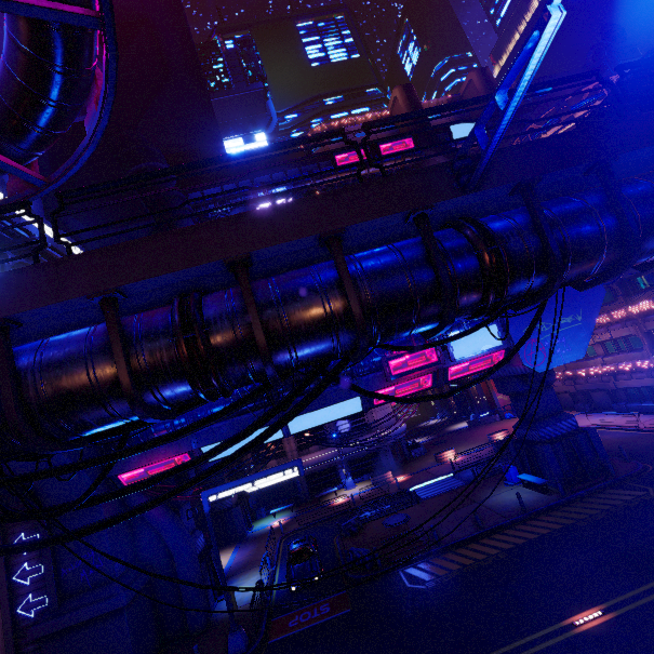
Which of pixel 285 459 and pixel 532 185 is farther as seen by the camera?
pixel 285 459

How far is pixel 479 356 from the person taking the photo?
70.7 feet

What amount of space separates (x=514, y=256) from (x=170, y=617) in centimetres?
2452

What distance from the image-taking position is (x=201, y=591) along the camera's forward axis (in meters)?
19.4

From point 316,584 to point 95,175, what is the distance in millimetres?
49883

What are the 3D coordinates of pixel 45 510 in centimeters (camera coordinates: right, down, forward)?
(-515, 336, 620)

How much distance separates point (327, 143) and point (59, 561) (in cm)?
2273

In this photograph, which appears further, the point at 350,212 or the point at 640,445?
the point at 640,445

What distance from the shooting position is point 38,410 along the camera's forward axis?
4844 millimetres

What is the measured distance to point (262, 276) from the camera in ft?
20.9

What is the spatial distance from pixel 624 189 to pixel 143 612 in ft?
83.5

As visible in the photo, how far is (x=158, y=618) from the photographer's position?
18.7 meters

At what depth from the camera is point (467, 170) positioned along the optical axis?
5.63 metres

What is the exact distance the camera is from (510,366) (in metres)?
22.8

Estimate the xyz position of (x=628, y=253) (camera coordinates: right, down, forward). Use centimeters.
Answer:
(522, -128, 611)

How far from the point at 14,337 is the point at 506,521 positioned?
78.6 ft

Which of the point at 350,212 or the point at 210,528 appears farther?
the point at 210,528

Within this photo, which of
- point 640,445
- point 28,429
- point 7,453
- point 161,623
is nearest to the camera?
point 28,429

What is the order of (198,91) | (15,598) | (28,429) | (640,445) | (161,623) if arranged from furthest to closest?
(198,91) > (640,445) > (161,623) > (15,598) > (28,429)

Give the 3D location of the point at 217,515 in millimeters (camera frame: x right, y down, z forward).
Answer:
(-10414, 17876, 32537)

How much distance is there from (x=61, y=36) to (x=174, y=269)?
192 inches

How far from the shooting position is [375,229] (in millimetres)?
6011

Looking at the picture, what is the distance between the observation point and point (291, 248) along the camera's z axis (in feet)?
18.0
